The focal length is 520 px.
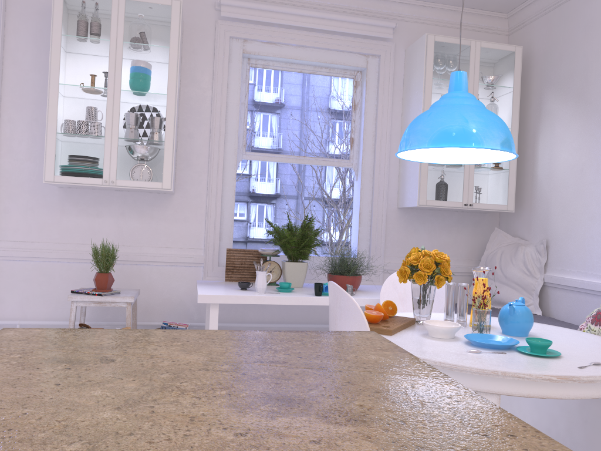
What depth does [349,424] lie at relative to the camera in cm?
52

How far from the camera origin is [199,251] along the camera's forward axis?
398cm

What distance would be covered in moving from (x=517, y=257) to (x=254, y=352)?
3.68 meters

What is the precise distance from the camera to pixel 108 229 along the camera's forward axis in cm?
385

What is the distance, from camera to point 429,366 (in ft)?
2.49

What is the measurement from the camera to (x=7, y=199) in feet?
12.1

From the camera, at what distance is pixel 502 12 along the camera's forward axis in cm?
439

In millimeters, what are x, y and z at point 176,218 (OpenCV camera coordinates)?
(-941, -51, 3944)

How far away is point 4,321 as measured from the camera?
365 centimetres

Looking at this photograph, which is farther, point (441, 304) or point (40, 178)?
point (40, 178)

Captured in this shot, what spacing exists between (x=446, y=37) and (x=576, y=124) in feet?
3.72

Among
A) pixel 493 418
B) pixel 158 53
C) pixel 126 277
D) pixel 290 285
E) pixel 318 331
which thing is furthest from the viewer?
pixel 126 277

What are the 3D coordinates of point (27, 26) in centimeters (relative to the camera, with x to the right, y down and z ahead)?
(-195, -142, 372)

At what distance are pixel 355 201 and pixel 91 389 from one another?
3880mm

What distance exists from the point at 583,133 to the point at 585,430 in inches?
80.9

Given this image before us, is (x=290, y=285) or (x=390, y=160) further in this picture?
(x=390, y=160)

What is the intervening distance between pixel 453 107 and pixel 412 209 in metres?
2.05

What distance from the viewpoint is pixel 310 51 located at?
4.18 m

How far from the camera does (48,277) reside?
376 centimetres

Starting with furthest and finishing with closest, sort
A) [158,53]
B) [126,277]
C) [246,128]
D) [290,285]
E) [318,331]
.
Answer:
[246,128] > [126,277] > [158,53] > [290,285] > [318,331]

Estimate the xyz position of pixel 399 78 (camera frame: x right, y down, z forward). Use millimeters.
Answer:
(817, -1210, 4302)

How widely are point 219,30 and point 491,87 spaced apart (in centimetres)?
215
